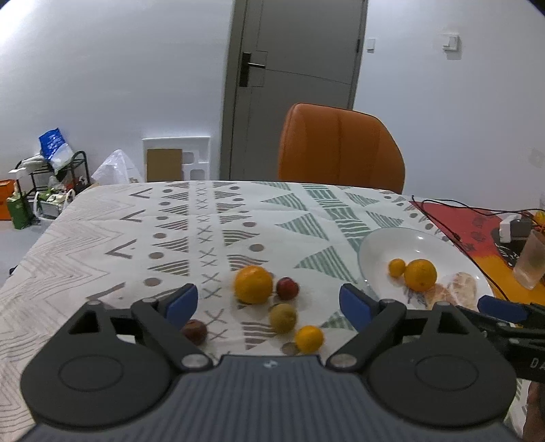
point (x=281, y=205) depth value (inches) = 17.1
point (x=298, y=264) camera depth (inches) = 11.9
d(point (x=393, y=348), point (x=189, y=159)) (inches) = 67.9
depth to point (x=326, y=46) (inches) = 53.6
